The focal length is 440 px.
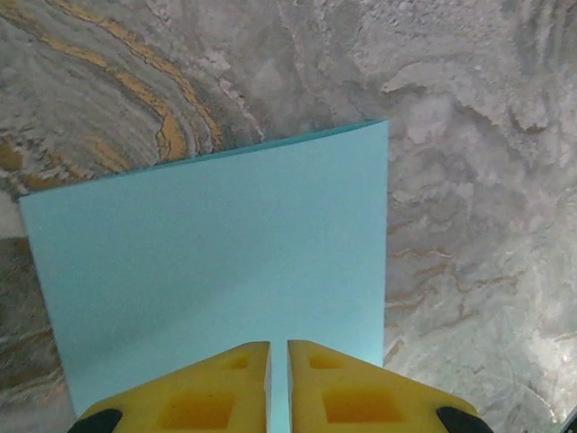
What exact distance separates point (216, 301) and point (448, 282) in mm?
114

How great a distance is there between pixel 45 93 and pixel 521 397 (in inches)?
12.68

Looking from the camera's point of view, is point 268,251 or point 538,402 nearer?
point 268,251

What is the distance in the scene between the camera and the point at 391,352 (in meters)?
0.175

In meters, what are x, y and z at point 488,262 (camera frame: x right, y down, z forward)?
(0.092, 0.021, 0.208)

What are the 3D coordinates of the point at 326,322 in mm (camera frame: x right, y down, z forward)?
(12, 34, 143)

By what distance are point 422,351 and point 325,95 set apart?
0.125 meters

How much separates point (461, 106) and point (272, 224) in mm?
89

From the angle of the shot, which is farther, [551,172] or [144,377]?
[551,172]

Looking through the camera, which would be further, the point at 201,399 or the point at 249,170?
the point at 249,170

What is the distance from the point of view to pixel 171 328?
10.6cm

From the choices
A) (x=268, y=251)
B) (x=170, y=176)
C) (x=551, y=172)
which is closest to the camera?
(x=170, y=176)

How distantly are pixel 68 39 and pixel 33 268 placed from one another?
0.141ft

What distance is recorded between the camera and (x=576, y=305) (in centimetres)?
31.7

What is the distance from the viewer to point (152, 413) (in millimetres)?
64

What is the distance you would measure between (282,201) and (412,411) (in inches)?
2.52

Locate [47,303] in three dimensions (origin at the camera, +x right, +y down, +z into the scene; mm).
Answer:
(-48, 17, 86)

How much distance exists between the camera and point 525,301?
25.1 cm

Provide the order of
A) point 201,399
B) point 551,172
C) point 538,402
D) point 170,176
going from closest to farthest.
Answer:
point 201,399, point 170,176, point 551,172, point 538,402

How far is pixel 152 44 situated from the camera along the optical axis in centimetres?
8.4

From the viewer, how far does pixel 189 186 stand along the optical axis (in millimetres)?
98

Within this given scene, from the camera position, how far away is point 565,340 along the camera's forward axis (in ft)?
1.054

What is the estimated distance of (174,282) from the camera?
103mm
